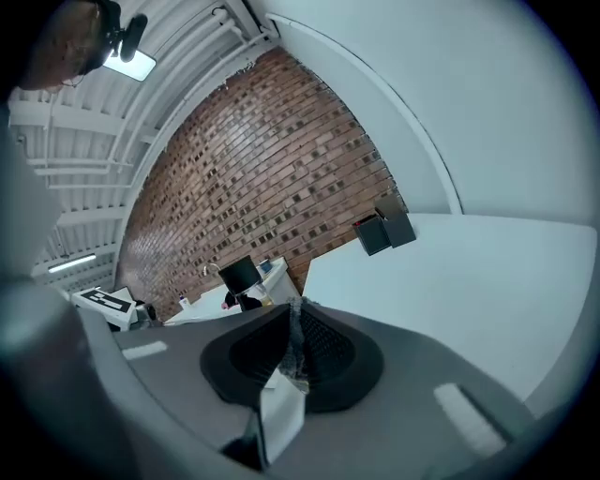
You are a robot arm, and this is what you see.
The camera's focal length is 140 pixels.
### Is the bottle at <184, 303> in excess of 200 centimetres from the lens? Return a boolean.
False

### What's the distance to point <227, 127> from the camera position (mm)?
About 850 millimetres

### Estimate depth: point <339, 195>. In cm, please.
About 78.2 centimetres

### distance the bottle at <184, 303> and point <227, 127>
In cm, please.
About 142.0 centimetres

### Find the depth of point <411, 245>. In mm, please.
About 356 millimetres

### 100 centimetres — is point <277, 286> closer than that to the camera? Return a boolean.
True

